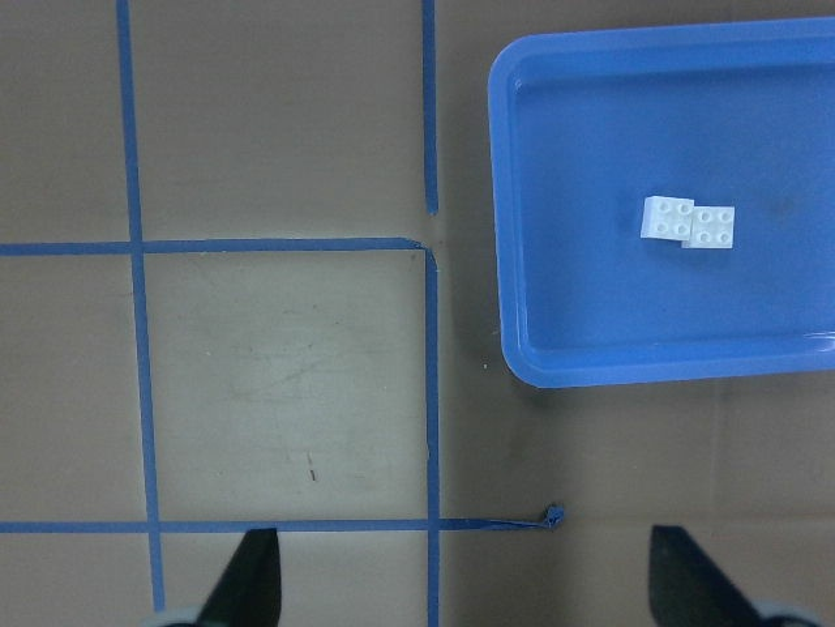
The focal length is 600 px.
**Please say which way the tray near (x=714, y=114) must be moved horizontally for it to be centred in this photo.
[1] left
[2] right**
[1]

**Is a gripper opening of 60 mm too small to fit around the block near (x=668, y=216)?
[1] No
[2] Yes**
[1]

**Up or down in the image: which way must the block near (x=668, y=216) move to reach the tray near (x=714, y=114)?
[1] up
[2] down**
[1]

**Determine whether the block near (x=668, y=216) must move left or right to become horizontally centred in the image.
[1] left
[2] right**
[1]

